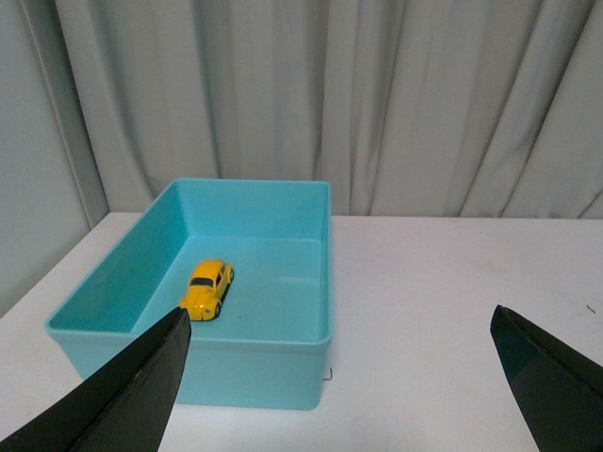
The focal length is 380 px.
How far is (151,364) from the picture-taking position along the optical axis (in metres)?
0.079

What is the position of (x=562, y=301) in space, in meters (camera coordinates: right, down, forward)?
(0.344, 0.093, 0.490)

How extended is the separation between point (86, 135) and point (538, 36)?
2.266 feet

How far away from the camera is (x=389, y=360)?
15.91 inches

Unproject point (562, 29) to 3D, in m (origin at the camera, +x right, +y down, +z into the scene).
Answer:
(0.359, -0.277, 0.512)

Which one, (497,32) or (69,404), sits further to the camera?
(497,32)

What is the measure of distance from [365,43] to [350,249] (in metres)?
0.303

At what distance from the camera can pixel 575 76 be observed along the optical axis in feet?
1.744

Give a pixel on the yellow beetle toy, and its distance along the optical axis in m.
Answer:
(208, 289), 0.434 m

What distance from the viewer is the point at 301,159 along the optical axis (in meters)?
0.612

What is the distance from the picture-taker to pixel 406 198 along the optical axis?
0.659 metres

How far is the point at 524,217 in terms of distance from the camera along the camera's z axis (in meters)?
0.669

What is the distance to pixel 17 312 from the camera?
46.0cm

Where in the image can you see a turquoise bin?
[320,283]

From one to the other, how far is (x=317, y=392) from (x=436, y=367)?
0.140m

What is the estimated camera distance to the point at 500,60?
21.04 inches

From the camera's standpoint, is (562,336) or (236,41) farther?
(236,41)

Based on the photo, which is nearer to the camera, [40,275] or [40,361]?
[40,361]

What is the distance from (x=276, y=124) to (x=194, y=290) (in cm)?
29.1
